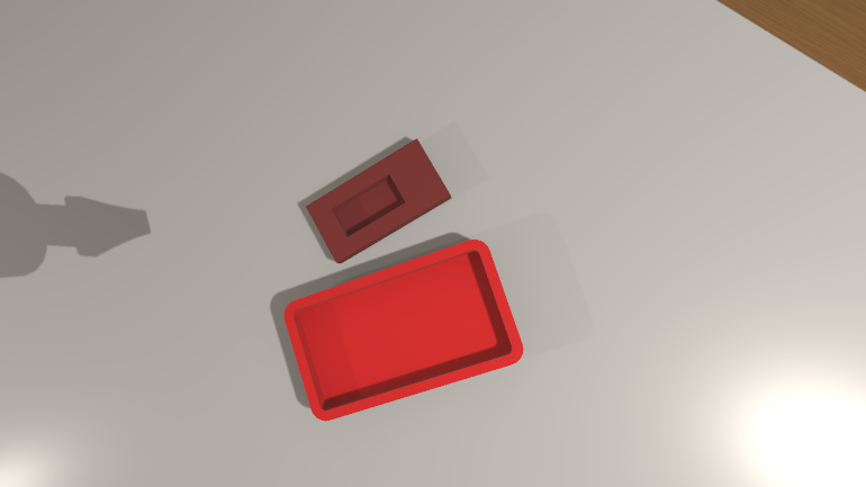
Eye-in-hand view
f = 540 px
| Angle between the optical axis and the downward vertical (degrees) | 9 |
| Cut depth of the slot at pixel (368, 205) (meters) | 0.01 |
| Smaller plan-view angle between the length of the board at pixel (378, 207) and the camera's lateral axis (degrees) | 30 |
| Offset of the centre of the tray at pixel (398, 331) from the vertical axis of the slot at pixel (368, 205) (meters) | 0.10 |
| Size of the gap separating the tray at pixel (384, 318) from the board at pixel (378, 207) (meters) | 0.02 |
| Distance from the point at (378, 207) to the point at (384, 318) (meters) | 0.09 |
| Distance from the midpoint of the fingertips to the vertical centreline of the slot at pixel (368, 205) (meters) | 0.14 |
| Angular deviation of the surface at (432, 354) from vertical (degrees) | 90 |
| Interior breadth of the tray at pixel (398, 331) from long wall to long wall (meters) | 0.08 |
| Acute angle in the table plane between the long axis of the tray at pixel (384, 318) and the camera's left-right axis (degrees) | 19 |
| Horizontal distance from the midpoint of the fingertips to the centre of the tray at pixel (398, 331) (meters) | 0.05 |
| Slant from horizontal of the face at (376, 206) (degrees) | 0 |
